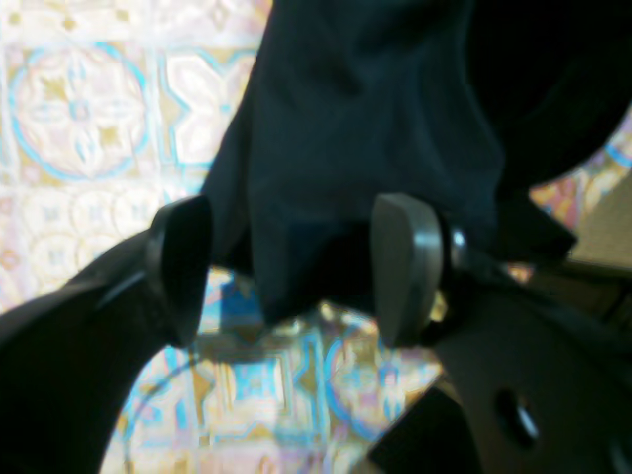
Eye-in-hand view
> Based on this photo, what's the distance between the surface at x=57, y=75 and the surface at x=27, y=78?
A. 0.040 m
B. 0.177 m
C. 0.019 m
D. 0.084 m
C
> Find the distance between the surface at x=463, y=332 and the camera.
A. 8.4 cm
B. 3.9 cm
A
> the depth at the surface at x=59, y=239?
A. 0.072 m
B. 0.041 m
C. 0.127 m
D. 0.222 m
D
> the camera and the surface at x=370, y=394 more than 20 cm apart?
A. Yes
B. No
A
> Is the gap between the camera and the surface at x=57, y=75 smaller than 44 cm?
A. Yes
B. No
A
